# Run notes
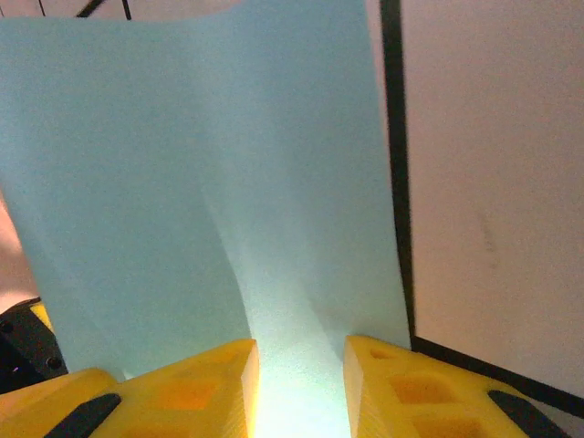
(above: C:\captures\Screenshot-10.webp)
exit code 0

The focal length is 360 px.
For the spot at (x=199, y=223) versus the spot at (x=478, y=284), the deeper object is the spot at (x=199, y=223).
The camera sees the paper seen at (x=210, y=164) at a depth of 11 centimeters.
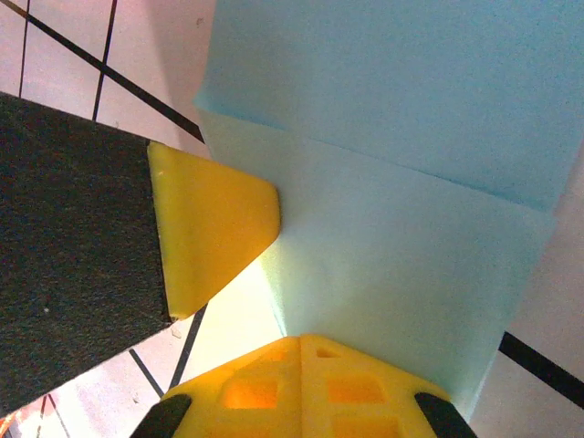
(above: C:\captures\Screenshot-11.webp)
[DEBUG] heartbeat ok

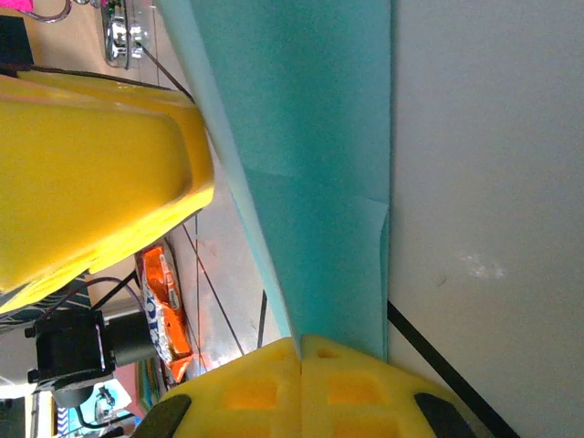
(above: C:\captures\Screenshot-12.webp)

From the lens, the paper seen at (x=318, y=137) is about 6 centimeters away.
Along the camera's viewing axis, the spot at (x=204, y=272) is 23 centimeters out.
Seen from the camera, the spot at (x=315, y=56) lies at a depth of 6 centimeters.
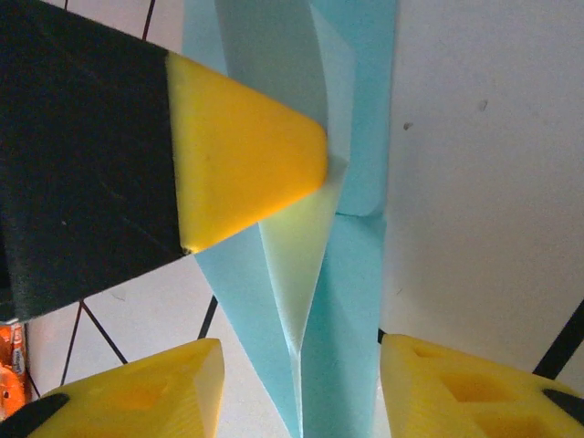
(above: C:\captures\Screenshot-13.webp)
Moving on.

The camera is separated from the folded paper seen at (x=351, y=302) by 11 centimeters.
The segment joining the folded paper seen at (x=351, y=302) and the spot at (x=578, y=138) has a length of 7 centimeters.
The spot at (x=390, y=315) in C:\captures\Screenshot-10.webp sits 8 centimeters from the camera.
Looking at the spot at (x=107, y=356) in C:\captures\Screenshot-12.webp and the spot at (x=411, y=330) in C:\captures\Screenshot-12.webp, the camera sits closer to the spot at (x=411, y=330) in C:\captures\Screenshot-12.webp.
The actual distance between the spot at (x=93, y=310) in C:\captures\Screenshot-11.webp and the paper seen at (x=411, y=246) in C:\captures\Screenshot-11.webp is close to 6 centimeters.
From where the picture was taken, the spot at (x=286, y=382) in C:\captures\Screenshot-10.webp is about 12 centimeters away.
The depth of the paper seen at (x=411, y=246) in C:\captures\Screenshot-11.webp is 8 centimeters.
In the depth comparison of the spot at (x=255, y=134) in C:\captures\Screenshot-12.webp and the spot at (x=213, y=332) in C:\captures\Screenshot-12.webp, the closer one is the spot at (x=255, y=134) in C:\captures\Screenshot-12.webp.
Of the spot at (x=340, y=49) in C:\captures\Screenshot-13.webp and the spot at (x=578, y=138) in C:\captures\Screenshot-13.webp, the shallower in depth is the spot at (x=578, y=138) in C:\captures\Screenshot-13.webp.
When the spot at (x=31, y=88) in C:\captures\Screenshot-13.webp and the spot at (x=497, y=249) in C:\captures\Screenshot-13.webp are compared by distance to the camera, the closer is the spot at (x=31, y=88) in C:\captures\Screenshot-13.webp.
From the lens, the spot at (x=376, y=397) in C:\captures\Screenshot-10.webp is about 6 centimeters away.
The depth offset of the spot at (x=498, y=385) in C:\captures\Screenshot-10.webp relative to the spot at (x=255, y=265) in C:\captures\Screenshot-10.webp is -5 centimeters.
